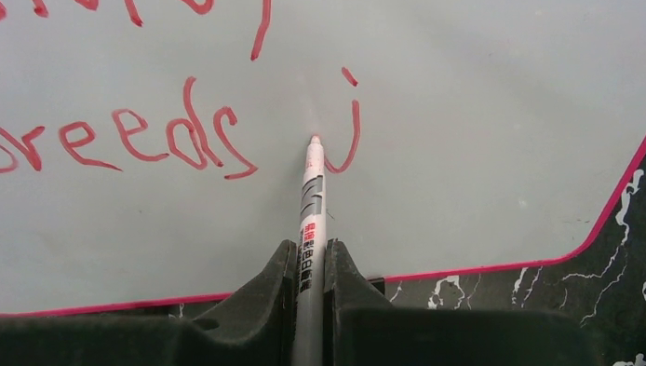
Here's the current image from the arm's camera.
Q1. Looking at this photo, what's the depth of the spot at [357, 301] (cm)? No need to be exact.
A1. 9 cm.

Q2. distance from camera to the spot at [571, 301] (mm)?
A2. 306 mm.

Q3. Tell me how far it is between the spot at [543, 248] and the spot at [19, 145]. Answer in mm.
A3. 310 mm.

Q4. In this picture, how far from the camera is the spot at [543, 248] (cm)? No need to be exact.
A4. 27 cm.

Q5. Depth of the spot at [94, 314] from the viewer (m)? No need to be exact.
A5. 0.27 m.

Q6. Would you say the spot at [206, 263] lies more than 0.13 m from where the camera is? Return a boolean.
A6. True

